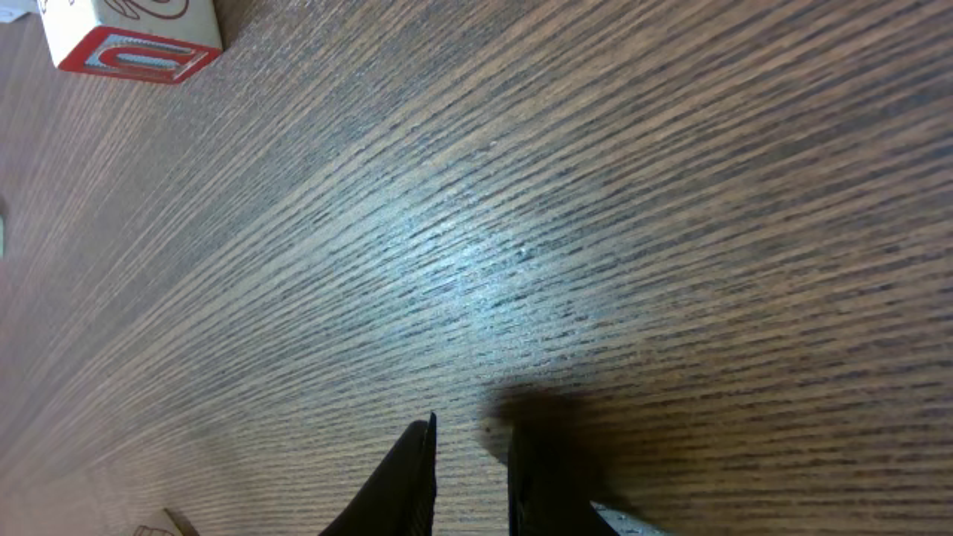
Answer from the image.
Shift the hand to face the baseball cube located at (x=140, y=39): how much over and up or down?
=> Left: 80 mm and up: 73 mm.
The baseball cube located at (x=140, y=39) — how far ahead of the fingertips along the approach axis?
=> ~55 mm.
